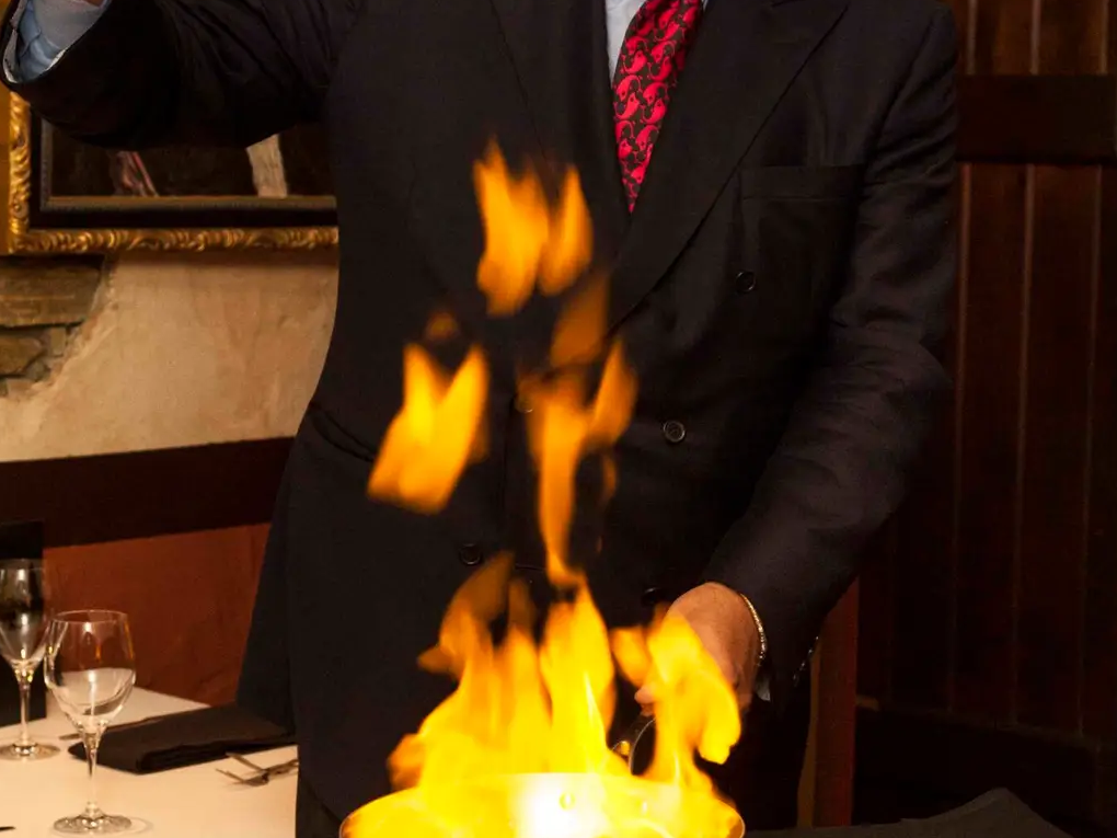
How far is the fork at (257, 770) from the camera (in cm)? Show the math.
Opposite edges: (219, 773), (298, 766)
True size ≈ 9.7 cm
Size in pixels = √((298 - 219)² + (773 - 766)²) = 79 px
Focal length ≈ 2440 px
Depth = focal length · true size / size in pixels = 2440 · 9.7 / 79 = 299.6 cm
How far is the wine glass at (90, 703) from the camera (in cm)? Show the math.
Opposite edges: (89, 610), (89, 833)
True size ≈ 25.9 cm
Size in pixels = 833 - 610 = 223 px
Depth = focal length · true size / size in pixels = 2440 · 25.9 / 223 = 283.4 cm
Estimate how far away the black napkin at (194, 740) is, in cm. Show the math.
Opposite edges: (97, 764), (283, 729)
True size ≈ 24.1 cm
Size in pixels = √((283 - 97)² + (764 - 729)²) = 189 px
Depth = focal length · true size / size in pixels = 2440 · 24.1 / 189 = 311.1 cm
